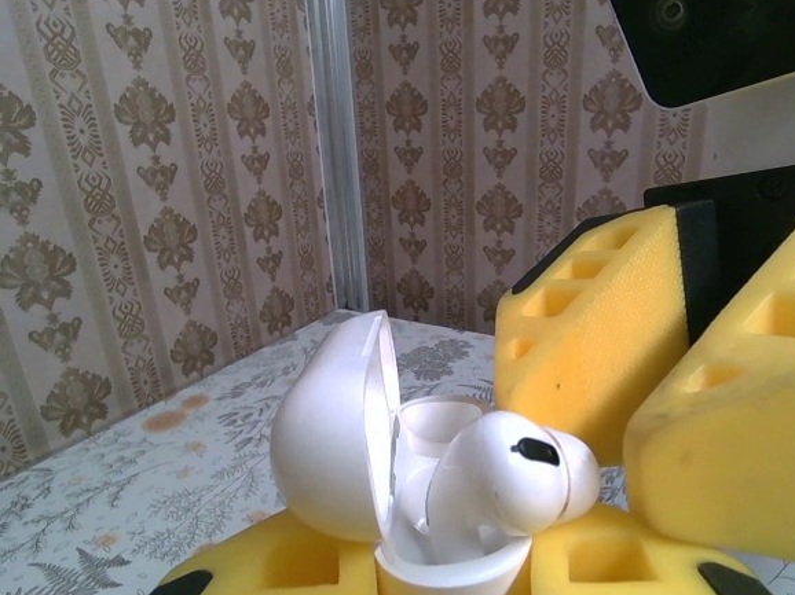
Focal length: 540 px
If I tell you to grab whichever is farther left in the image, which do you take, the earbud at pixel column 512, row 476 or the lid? the lid
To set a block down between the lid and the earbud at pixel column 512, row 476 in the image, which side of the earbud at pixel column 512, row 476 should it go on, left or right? left
